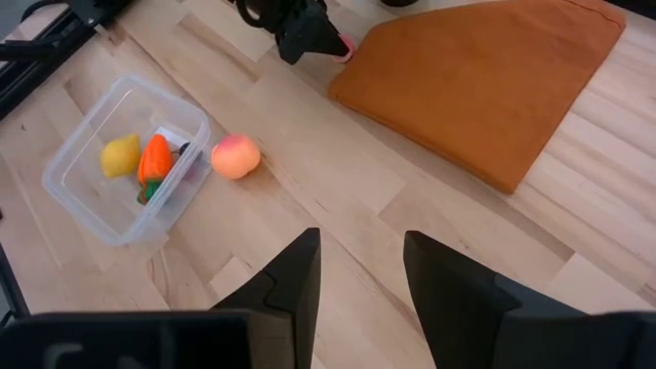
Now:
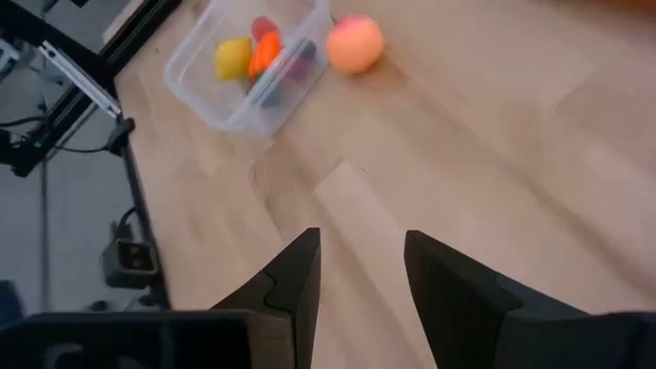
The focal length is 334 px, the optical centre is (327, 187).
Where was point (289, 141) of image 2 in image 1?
[183, 236]
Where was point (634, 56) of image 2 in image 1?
[422, 179]
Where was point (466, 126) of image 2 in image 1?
[325, 226]
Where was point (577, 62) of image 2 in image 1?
[392, 180]
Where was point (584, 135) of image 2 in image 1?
[398, 235]
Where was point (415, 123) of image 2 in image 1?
[288, 223]
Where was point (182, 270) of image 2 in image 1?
out of view
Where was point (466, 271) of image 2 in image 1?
on the gripper
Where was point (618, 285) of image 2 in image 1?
[420, 340]
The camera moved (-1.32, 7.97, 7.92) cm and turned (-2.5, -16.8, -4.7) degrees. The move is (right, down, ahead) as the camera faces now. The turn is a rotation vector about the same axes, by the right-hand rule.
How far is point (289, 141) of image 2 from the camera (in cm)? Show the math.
In image 1: (183, 236)
Lens distortion: small
Without the rotation = (183, 236) rotated by (2.5, 16.8, 4.7) degrees = (287, 211)
Disparity in y = 211 - 141 = 70 px
Pixels from centre = 211 - 187 = 24 px
Depth = (focal length * move down - pixels from centre * move ahead) / disparity = (334 * 7.97 - 24 * 7.92) / 70 = (2661.98 - 190.08) / 70 = 2471.9 / 70 = 35.3 cm
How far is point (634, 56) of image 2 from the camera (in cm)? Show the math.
In image 1: (422, 179)
Lens distortion: small
Without the rotation = (422, 179) rotated by (2.5, 16.8, 4.7) degrees = (542, 175)
Disparity in y = 175 - 56 = 119 px
Pixels from centre = 175 - 187 = -12 px
Depth = (focal length * move down - pixels from centre * move ahead) / disparity = (334 * 7.97 - (-12) * 7.92) / 119 = (2661.98 - (-95.04)) / 119 = 2757.02 / 119 = 23.2 cm
